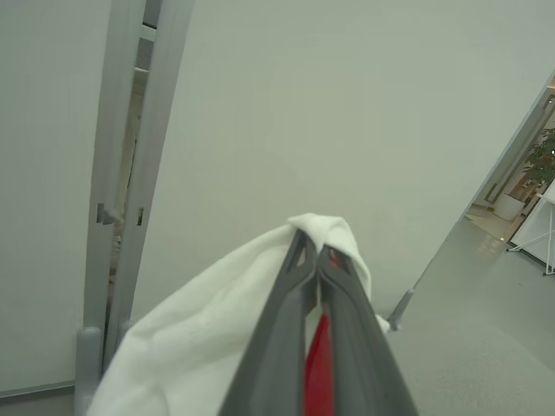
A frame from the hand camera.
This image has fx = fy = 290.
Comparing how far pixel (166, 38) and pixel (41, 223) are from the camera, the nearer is pixel (166, 38).
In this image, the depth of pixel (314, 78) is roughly 0.502 metres.
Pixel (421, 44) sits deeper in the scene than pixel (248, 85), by 0.073 metres.
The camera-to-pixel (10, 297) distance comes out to 0.514 metres.
